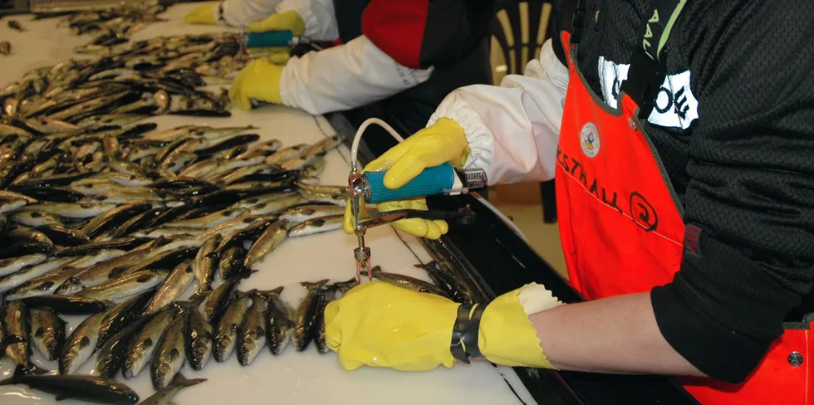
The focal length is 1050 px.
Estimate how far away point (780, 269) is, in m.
0.959
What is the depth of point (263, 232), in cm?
147.4
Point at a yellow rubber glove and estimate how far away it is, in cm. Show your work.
Position in the image: (424, 329)
Endpoints: (326, 324), (536, 334)
Size in pixels = sqrt((536 - 326)^2 + (334 - 324)^2) = 210 px
Actual size ≈ 23.4 cm
Distance from the camera = focal length * actual size / size in pixels = 1050 * 23.4 / 210 = 117.0 cm
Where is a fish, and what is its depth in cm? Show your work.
Position in the image: (61, 275)
Endpoints: (8, 298), (124, 251)
Size in pixels = sqrt((124 - 8)^2 + (298 - 251)^2) = 125 px
Actual size ≈ 16.3 cm
Distance from the camera = focal length * actual size / size in pixels = 1050 * 16.3 / 125 = 136.9 cm
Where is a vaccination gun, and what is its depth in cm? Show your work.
Position in the image: (411, 190)
Endpoints: (355, 218), (484, 173)
Size in pixels = sqrt((484 - 355)^2 + (218 - 173)^2) = 137 px
Actual size ≈ 16.8 cm
Distance from the camera = focal length * actual size / size in pixels = 1050 * 16.8 / 137 = 128.8 cm
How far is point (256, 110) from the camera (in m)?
2.018
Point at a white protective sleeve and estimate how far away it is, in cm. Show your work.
Position in the image: (345, 78)
Endpoints: (280, 85), (431, 68)
Size in pixels = sqrt((431 - 280)^2 + (85 - 68)^2) = 152 px
Actual size ≈ 27.3 cm
Distance from the camera = focal length * actual size / size in pixels = 1050 * 27.3 / 152 = 188.6 cm
